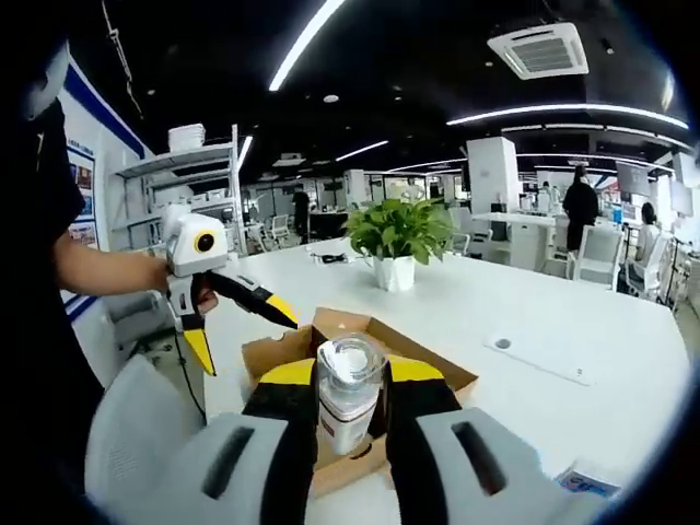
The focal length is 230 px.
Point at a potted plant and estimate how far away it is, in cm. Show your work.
Location: (397, 232)
Edges: (380, 204), (424, 264)
Apparent size = sqrt((424 - 380)^2 + (264 - 204)^2) = 74 px
Real size ≈ 24.1 cm
Distance from the camera = focal length * real size / apparent size = 230 * 24.1 / 74 = 74.9 cm
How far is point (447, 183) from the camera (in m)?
5.519
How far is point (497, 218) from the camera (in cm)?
282.6
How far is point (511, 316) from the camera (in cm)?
51.6
